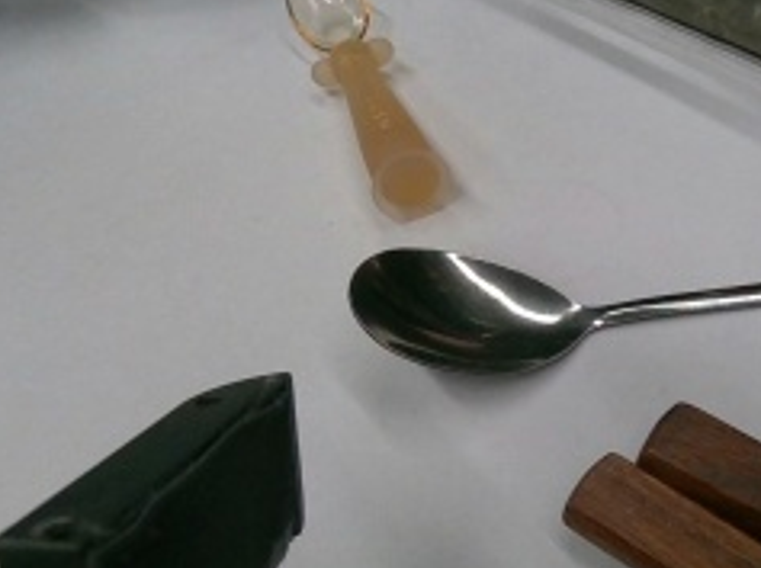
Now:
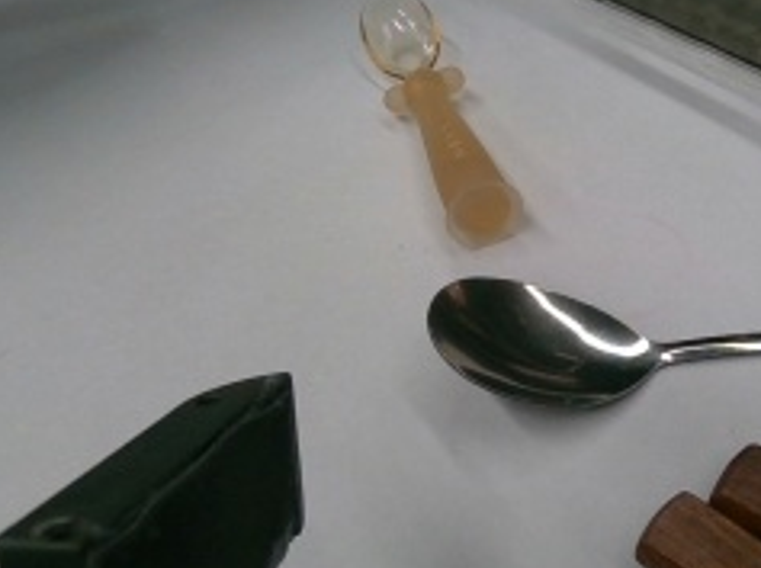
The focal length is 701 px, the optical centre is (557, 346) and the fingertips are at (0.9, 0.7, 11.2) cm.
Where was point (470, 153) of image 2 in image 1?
[395, 124]
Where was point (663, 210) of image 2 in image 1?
[595, 175]
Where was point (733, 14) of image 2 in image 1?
out of view
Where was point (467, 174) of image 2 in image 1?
[391, 145]
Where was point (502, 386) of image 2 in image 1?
[428, 357]
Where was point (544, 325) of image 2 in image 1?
[468, 295]
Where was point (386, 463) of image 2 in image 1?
[315, 441]
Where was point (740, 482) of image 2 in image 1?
[665, 441]
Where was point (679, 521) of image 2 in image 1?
[605, 482]
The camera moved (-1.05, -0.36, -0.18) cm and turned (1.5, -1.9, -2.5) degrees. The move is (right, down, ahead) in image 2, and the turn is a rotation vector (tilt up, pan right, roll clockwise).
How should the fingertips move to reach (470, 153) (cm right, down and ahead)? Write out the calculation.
Same point in image 1: (395, 124)
Lens distortion: small
Without the rotation = (395, 124) rotated by (-1.5, 1.9, 2.5) degrees = (430, 139)
Parallax in x = 430 - 470 = -40 px
Pixels from centre = 430 - 557 = -127 px
Depth = (focal length * move right - pixels from centre * move ahead) / parallax = (701 * (-1.05) - (-127) * (-0.18)) / (-40) = (-736.05 - 22.86) / (-40) = -758.91 / (-40) = 19.0 cm
Right of the camera = (x - centre x) * depth / focal length = (470 - 557) * 19.0 / 701 = -2.4 cm
Down from the camera = (y - centre y) * depth / focal length = (153 - 346) * 19.0 / 701 = -5.2 cm
Offset = (right, down, depth) - fingertips = (-2.4, -5.2, 19.0) - (0.9, 0.7, 11.2) = (-3.3, -5.9, 7.8) cm
Would the fingertips close on that exact spot? no
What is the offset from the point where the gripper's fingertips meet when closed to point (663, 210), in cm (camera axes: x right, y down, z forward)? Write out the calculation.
Same point in image 1: (595, 175)
Lens distortion: small
Without the rotation = (595, 175) rotated by (-1.5, 1.9, 2.5) degrees = (625, 196)
Parallax in x = 625 - 663 = -38 px
Pixels from centre = 625 - 557 = 68 px
Depth = (focal length * move right - pixels from centre * move ahead) / parallax = (701 * (-1.05) - 68 * (-0.18)) / (-38) = (-736.05 - (-12.24)) / (-38) = -723.81 / (-38) = 19.0 cm
Right of the camera = (x - centre x) * depth / focal length = (663 - 557) * 19.0 / 701 = 2.9 cm
Down from the camera = (y - centre y) * depth / focal length = (210 - 346) * 19.0 / 701 = -3.7 cm
Offset = (right, down, depth) - fingertips = (2.9, -3.7, 19.0) - (0.9, 0.7, 11.2) = (2.0, -4.4, 7.8) cm
Would the fingertips close on that exact spot? no
